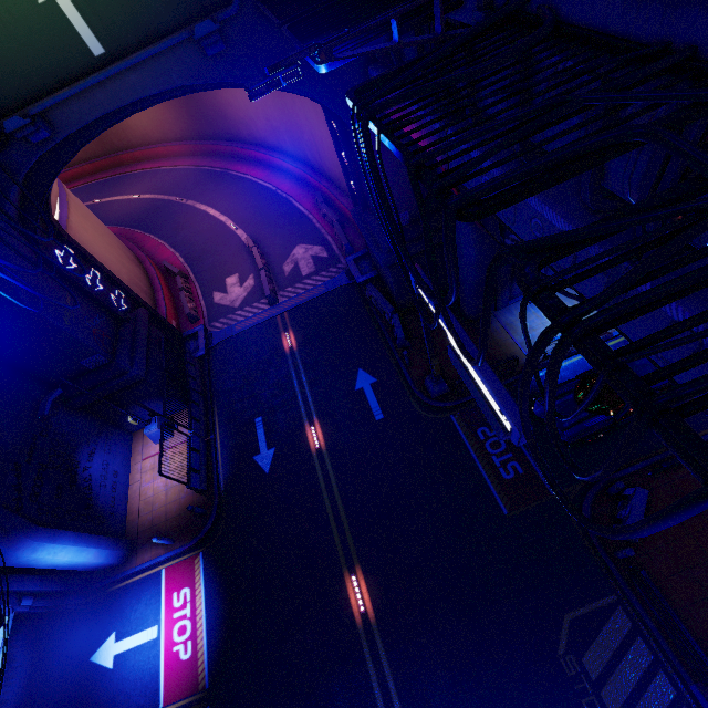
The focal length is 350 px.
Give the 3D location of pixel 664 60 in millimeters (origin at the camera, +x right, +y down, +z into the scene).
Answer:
(2342, -2217, 2672)

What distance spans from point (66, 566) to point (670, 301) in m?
19.3

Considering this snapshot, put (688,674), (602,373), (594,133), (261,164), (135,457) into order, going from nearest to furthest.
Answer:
(602,373), (594,133), (688,674), (135,457), (261,164)

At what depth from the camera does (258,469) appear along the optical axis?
52.7ft

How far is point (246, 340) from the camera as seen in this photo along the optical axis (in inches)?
818

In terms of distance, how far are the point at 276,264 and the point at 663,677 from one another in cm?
2461

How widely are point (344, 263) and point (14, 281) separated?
1661cm

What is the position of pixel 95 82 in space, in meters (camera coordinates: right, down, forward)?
(-6.08, -6.39, 8.33)

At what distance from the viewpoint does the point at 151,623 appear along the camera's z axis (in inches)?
543

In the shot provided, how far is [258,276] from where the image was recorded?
23766 mm

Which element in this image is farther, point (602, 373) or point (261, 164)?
point (261, 164)

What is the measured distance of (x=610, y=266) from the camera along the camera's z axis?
1.97m

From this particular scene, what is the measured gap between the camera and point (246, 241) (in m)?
26.4

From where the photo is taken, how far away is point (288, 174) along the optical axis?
29.9 metres

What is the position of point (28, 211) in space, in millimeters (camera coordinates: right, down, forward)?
(-11676, -5095, 12688)

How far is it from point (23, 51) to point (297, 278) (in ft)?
50.3

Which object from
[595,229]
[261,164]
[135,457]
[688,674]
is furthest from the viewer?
[261,164]

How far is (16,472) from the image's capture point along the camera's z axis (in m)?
12.8

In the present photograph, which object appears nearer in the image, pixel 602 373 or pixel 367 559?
pixel 602 373

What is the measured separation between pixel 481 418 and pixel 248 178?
29265 millimetres

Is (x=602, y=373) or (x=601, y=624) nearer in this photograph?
(x=602, y=373)

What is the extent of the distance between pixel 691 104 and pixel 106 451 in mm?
21232

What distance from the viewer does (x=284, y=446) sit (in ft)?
53.6
